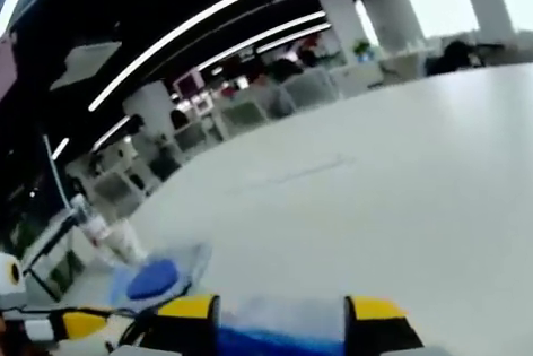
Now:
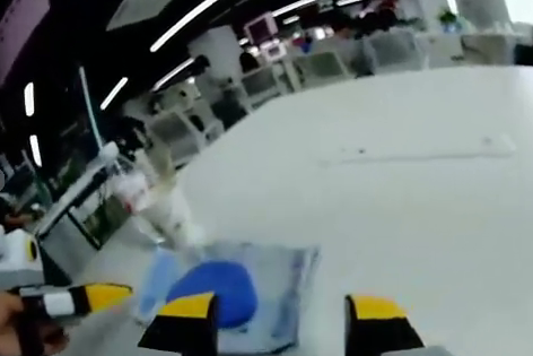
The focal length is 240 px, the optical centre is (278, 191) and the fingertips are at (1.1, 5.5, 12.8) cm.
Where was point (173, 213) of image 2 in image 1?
[125, 238]
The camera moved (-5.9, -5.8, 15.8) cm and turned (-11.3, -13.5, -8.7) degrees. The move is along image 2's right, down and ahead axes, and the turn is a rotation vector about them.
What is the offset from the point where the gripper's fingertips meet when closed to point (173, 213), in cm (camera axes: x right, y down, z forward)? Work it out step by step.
Match in image 1: (125, 238)
Lens distortion: too large to triangulate
Depth ≈ 28.9 cm
Right of the camera ≈ -13.6 cm
Down from the camera ≈ 2.7 cm
From the fingertips = (right, down, depth) − fingertips = (-13.6, 2.7, 28.9) − (1.1, 5.5, 12.8) = (-14.7, -2.8, 16.1) cm
If I closed now, would that point be between the fingertips? no
